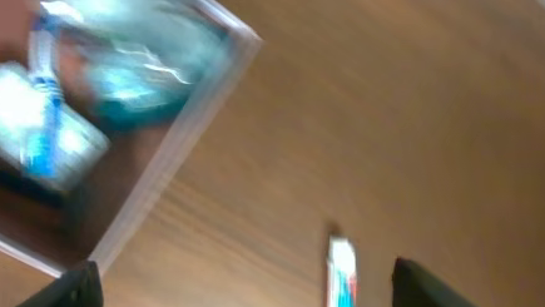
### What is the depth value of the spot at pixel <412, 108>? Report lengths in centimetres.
42.7cm or so.

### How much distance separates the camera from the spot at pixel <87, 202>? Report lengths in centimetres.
I'd estimate 31.1cm.

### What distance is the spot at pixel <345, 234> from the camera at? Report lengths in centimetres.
The depth is 39.4cm.

